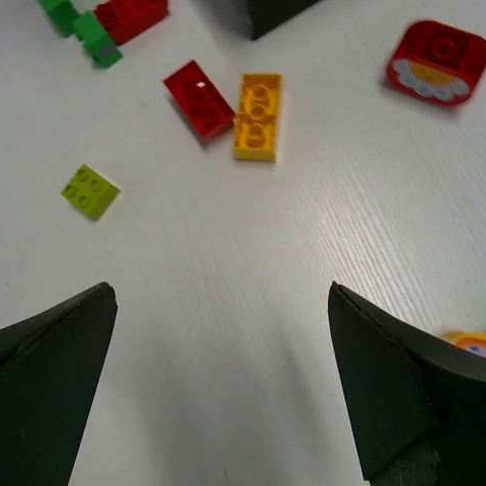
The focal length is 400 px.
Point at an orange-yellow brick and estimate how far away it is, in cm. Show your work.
Location: (256, 118)
Edge pixels: (252, 159), (262, 74)
Size in pixels = sqrt((262 - 252)^2 + (159 - 74)^2) = 86 px
Real size: about 6.6 cm
Depth = focal length * real size / size in pixels = 400 * 6.6 / 86 = 30.7 cm
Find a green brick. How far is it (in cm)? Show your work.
Location: (88, 191)
Edge pixels: (72, 179), (107, 206)
Size in pixels = sqrt((107 - 72)^2 + (206 - 179)^2) = 44 px
Real size: about 3.5 cm
Depth = focal length * real size / size in pixels = 400 * 3.5 / 44 = 31.8 cm
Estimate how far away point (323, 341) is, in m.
0.283
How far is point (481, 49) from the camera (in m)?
0.265
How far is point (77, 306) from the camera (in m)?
0.117
